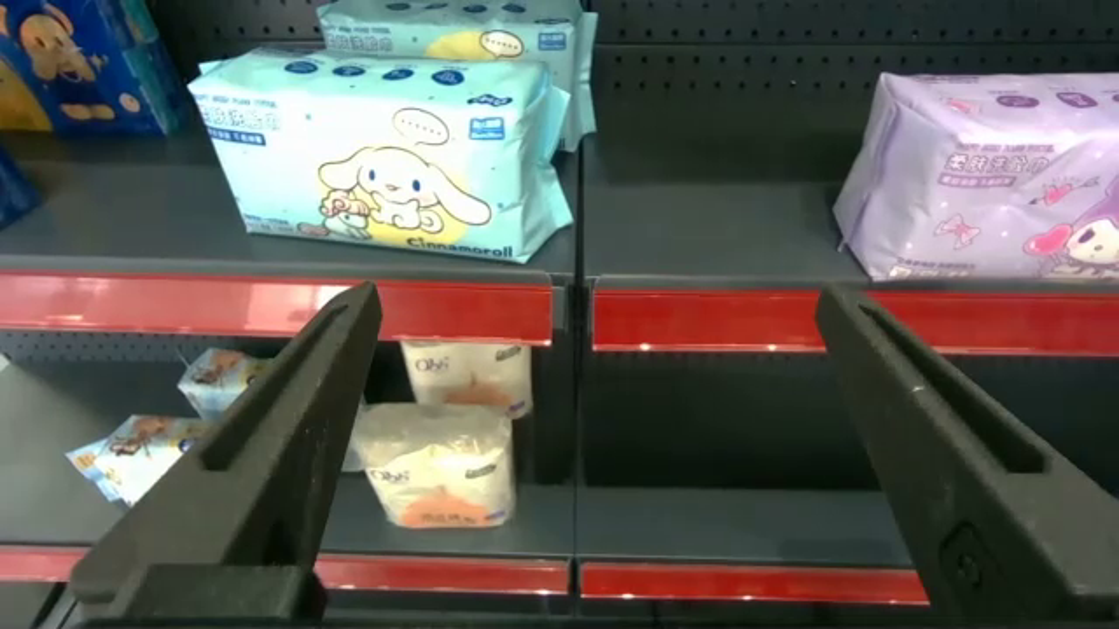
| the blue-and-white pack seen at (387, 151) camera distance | 0.329 m. |
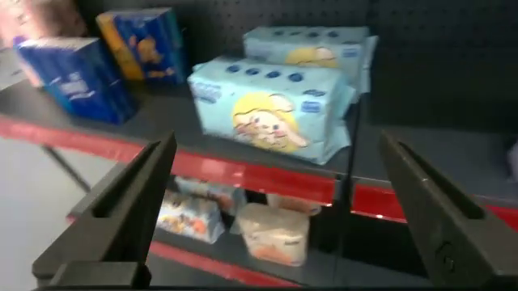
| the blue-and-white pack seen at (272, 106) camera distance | 0.327 m. |
